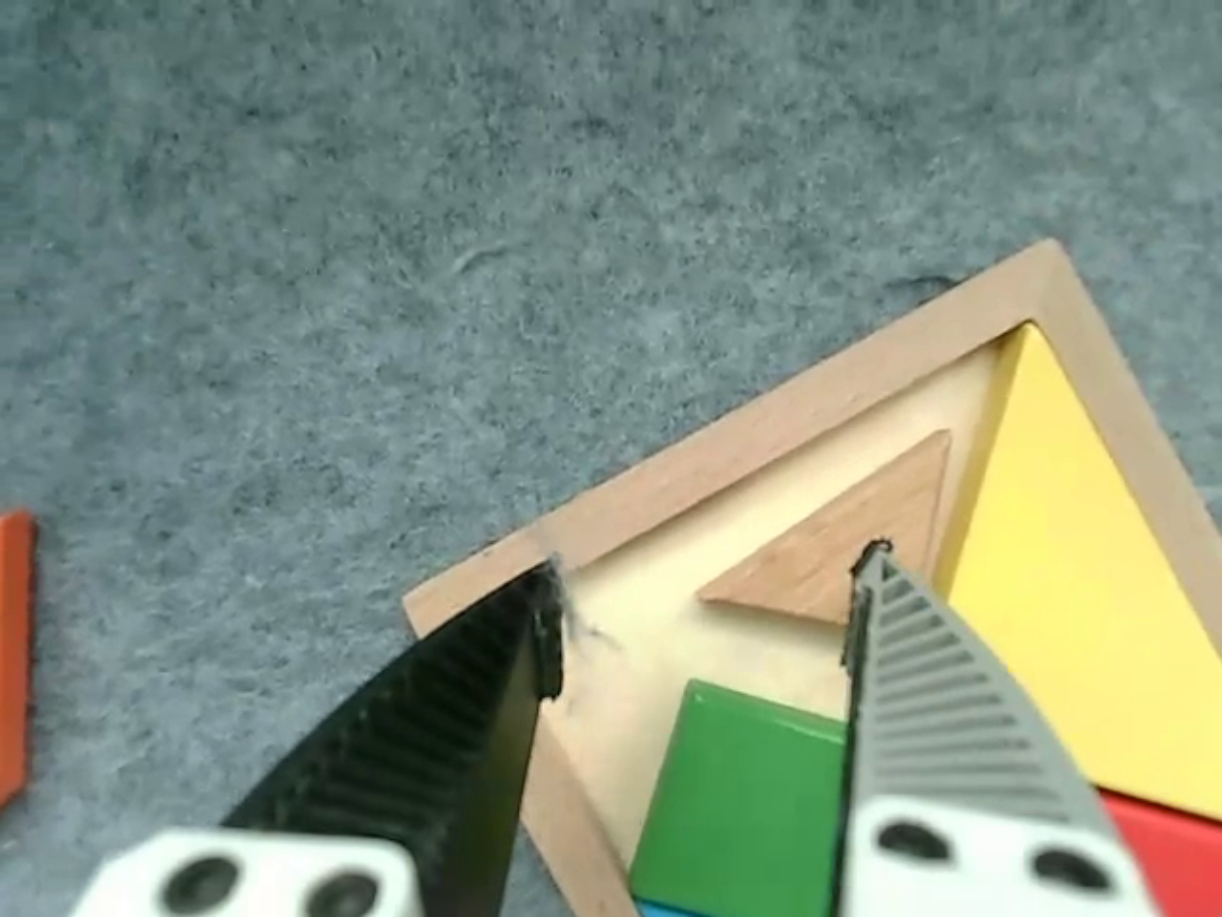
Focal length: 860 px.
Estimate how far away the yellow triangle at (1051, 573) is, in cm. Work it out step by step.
Physical size ≈ 6.8 cm
Edges: (978, 439), (1180, 808)
Apparent size = √((1180 - 978)² + (808 - 439)²) = 421 px
Distance = focal length · physical size / apparent size = 860 · 6.8 / 421 = 13.9 cm
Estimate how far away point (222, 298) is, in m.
0.150
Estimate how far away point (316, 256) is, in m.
0.149
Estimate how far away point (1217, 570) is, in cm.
13.9
